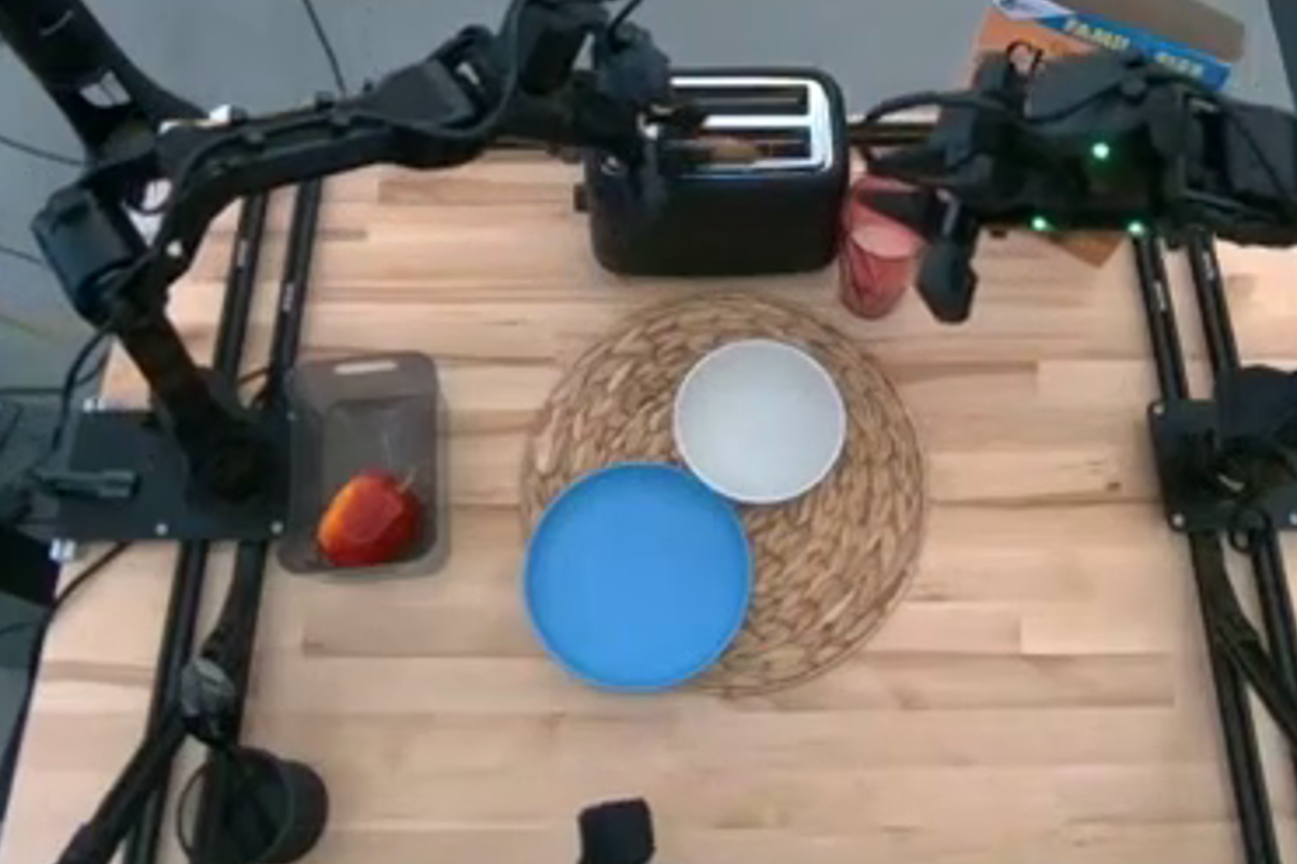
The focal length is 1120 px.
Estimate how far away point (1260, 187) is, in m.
0.610
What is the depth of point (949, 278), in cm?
68.0
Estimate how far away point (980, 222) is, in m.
0.716
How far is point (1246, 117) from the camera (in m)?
0.632
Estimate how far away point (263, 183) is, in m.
0.735
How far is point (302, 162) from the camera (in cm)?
74.3
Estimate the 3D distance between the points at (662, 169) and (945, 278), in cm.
29.6
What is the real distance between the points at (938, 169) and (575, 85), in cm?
30.3
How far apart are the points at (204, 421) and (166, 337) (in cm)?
12.5
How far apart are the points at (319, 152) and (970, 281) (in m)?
0.437
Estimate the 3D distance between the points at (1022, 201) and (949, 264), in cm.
6.1
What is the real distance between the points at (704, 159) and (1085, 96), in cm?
41.1
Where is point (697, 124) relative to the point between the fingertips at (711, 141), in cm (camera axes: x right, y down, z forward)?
-1.2, -1.6, 0.3
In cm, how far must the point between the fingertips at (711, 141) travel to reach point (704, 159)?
3.1
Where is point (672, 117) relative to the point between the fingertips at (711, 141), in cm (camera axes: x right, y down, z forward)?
-3.4, -2.0, -0.7
